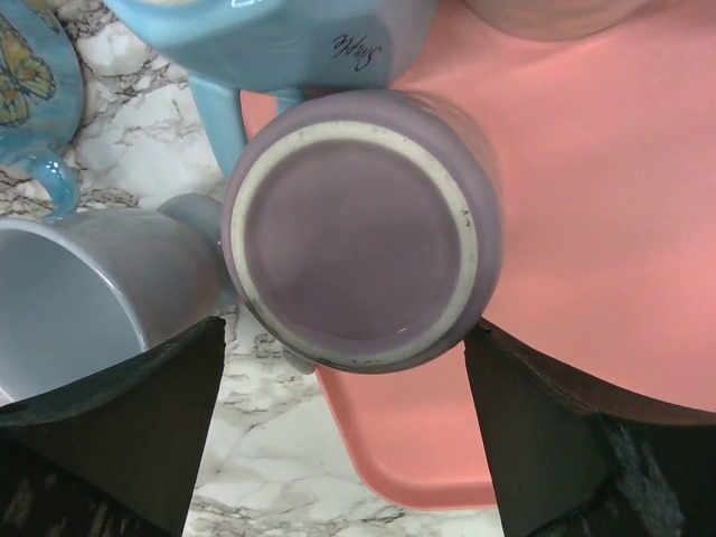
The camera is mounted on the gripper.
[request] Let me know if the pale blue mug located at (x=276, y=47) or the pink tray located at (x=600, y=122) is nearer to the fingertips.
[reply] pale blue mug
